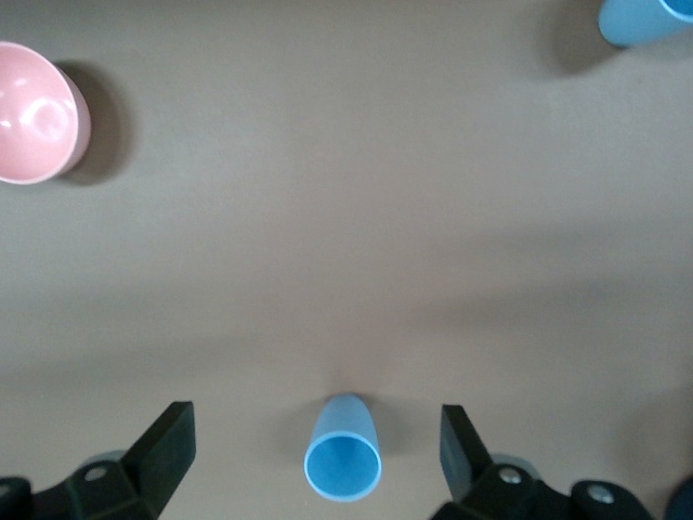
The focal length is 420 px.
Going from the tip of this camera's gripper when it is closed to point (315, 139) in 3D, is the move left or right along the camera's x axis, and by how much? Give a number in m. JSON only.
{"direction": "left", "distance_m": 0.026}

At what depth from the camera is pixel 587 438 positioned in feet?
1.68

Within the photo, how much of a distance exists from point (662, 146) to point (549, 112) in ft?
0.42

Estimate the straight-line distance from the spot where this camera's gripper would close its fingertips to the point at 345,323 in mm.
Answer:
334

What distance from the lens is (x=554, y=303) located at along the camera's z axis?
18.97 inches

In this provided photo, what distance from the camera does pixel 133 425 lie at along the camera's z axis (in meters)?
0.54

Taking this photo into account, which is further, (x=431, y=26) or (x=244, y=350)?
(x=244, y=350)

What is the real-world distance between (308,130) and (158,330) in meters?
0.30

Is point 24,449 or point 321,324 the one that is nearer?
point 321,324

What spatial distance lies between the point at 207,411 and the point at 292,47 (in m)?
0.44

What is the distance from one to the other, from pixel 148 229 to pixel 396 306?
11.91 inches

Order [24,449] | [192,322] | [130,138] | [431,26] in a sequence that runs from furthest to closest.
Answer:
[24,449]
[192,322]
[130,138]
[431,26]

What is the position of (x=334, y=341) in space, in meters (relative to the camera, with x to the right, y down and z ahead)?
(-0.018, 0.096, 0.503)

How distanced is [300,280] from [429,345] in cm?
17.1

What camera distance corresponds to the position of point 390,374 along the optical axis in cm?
50.9

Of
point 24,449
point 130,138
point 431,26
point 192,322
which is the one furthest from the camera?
point 24,449

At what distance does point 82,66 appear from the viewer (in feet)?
1.49

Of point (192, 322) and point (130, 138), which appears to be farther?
point (192, 322)

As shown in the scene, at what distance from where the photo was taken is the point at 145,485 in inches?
4.53

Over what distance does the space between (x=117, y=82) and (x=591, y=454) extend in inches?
27.95

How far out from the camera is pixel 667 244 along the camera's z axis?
18.22 inches

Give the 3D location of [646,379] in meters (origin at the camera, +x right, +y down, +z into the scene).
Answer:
(0.355, 0.141, 0.495)

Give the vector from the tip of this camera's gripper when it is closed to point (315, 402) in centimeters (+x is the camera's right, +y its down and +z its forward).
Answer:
(-3.1, 11.5, 35.7)

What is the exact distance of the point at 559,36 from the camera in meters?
0.43

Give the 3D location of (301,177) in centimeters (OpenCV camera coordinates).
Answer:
(-5.3, -9.4, 46.6)

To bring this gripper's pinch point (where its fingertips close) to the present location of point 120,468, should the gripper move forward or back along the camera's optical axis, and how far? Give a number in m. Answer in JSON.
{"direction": "back", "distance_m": 0.053}

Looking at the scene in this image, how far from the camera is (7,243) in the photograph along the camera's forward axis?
0.50 meters
